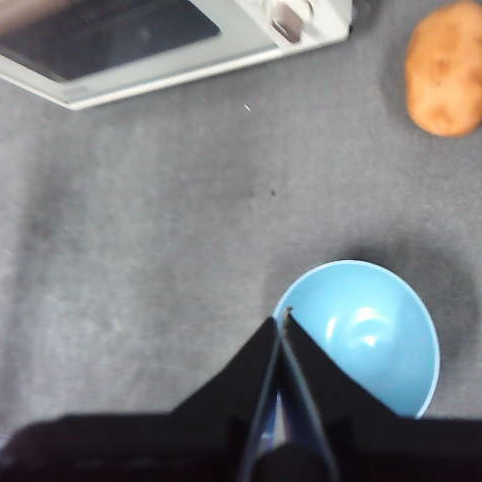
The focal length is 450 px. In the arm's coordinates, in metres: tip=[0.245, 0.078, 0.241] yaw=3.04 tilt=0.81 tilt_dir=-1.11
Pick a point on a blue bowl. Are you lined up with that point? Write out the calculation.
Blue bowl: pixel (359, 311)
Going straight down, the gripper lands at: (423, 354)
Offset right in the image ≈ -0.053 m
Offset up in the image ≈ 0.034 m
Image right, in the arm's axes = (cos(yaw), sin(yaw)) = (cos(3.04), sin(3.04)) = (-0.995, 0.101)
Image up, in the arm's axes = (-sin(yaw), cos(yaw)) = (-0.101, -0.995)
Move = offset right × image right + offset up × image up = -0.053 × (-0.995, 0.101) + 0.034 × (-0.101, -0.995) = (0.049, -0.039) m
New position = tip + move = (0.245, 0.078) + (0.049, -0.039) = (0.294, 0.039) m
Length of the move = √(0.049² + (-0.039)²) = 0.063 m
Lined up (within 0.02 m)? 0.063 ≥ 0.02, so no
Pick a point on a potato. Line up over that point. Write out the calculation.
Potato: pixel (451, 75)
Going straight down, the gripper lands at: (423, 354)
Offset right in the image ≈ 0.037 m
Offset up in the image ≈ 0.181 m
Image right, in the arm's axes = (cos(yaw), sin(yaw)) = (cos(3.04), sin(3.04)) = (-0.995, 0.101)
Image up, in the arm's axes = (-sin(yaw), cos(yaw)) = (-0.101, -0.995)
Move = offset right × image right + offset up × image up = 0.037 × (-0.995, 0.101) + 0.181 × (-0.101, -0.995) = (-0.055, -0.176) m
New position = tip + move = (0.245, 0.078) + (-0.055, -0.176) = (0.190, -0.098) m
Length of the move = √((-0.055)² + (-0.176)²) = 0.184 m
Lined up before moving (within 0.02 m)? 0.184 ≥ 0.02, so no
